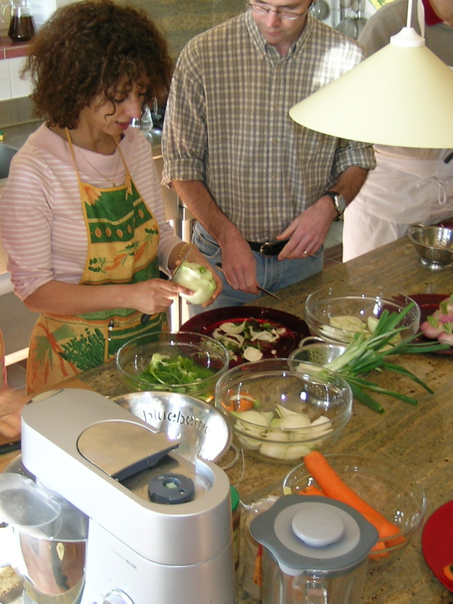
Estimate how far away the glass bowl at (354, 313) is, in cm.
222.5
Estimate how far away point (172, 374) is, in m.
1.84
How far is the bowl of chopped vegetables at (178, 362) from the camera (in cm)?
189.1
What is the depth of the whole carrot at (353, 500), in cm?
142.3
